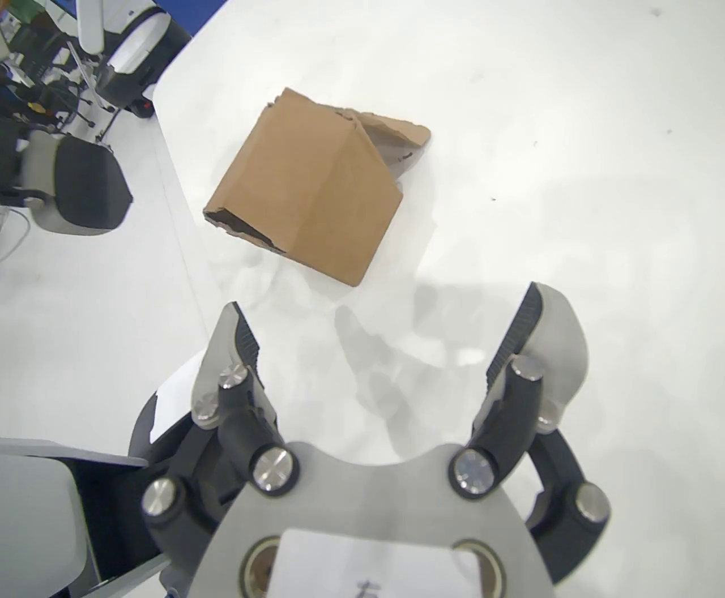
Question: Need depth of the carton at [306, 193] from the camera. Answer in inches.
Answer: 5.9in

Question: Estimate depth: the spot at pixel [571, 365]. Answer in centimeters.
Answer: 7.6cm

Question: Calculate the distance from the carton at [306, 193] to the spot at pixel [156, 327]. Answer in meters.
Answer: 1.661m

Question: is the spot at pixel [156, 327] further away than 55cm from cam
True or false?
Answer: True

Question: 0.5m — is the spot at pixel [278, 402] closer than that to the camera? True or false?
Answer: True

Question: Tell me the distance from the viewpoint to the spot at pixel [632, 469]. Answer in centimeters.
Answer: 13.3cm

